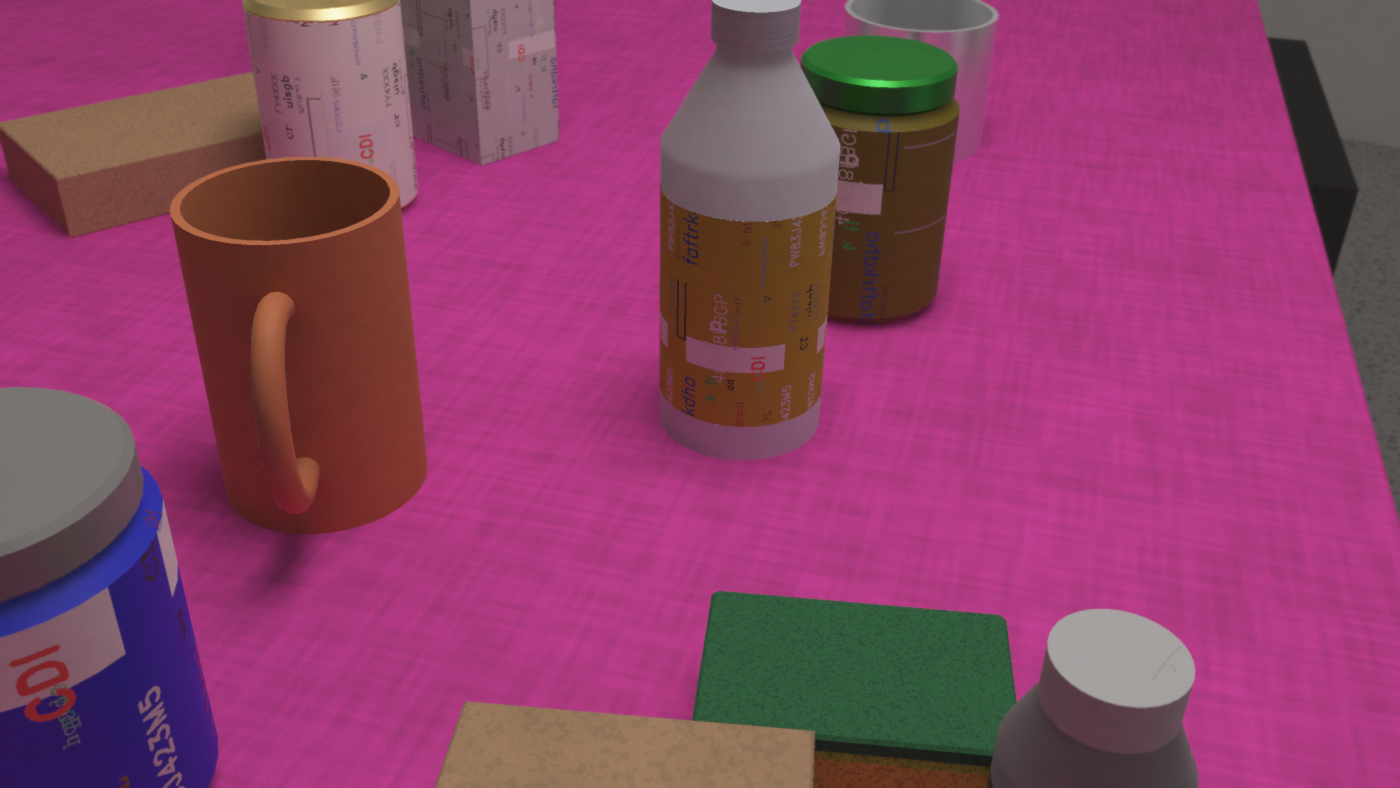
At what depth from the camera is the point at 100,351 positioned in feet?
1.88

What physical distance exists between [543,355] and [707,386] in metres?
0.11

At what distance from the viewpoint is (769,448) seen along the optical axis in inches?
20.14

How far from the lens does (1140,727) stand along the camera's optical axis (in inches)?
10.72

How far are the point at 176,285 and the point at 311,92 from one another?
111 millimetres

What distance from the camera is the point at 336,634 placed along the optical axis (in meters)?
0.42

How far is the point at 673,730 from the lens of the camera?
1.099 feet

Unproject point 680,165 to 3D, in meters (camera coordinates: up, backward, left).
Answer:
(0.078, -0.463, 0.007)

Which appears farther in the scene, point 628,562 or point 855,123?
point 855,123

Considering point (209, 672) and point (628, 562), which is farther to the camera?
point (628, 562)

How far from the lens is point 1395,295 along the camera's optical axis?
239.6cm

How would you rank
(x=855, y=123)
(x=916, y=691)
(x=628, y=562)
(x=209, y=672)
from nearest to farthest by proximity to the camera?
(x=916, y=691), (x=209, y=672), (x=628, y=562), (x=855, y=123)

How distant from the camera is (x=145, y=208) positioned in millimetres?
684

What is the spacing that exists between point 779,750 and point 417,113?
54.7 centimetres

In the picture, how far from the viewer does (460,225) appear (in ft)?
2.26

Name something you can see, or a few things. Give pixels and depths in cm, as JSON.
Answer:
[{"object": "bottle", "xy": [746, 243], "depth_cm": 46.5}, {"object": "box", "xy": [131, 151], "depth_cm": 68.1}]

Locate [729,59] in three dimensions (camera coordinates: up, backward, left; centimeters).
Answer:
(11.2, -45.4, -1.0)

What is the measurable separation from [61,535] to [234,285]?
5.48 inches
